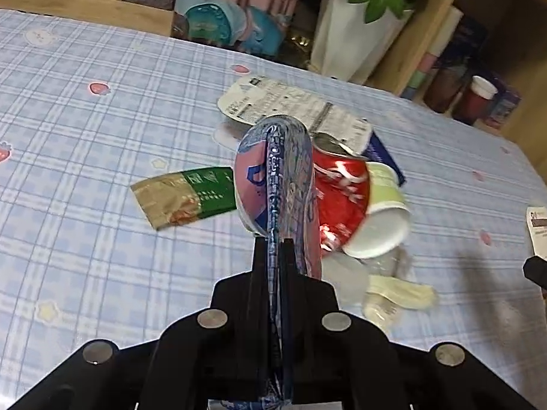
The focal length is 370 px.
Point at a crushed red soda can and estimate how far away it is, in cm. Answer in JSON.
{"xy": [342, 184], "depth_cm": 29.9}
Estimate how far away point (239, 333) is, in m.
0.071
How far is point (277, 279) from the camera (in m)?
0.088
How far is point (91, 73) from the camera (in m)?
0.442
